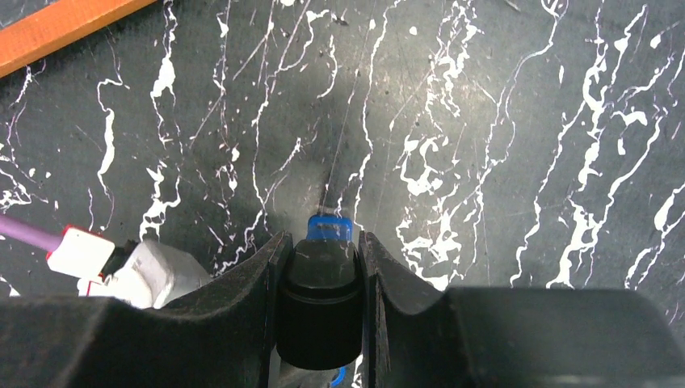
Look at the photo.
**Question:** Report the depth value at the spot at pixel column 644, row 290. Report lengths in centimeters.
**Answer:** 27.3 centimeters

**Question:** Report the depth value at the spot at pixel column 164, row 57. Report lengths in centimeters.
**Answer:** 23.3 centimeters

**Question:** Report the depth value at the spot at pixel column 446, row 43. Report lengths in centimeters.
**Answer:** 22.6 centimeters

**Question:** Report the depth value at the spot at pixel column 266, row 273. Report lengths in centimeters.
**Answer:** 10.0 centimeters

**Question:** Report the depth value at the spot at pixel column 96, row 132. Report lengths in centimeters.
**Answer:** 24.8 centimeters

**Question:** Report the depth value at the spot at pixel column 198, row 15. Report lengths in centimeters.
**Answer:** 22.5 centimeters

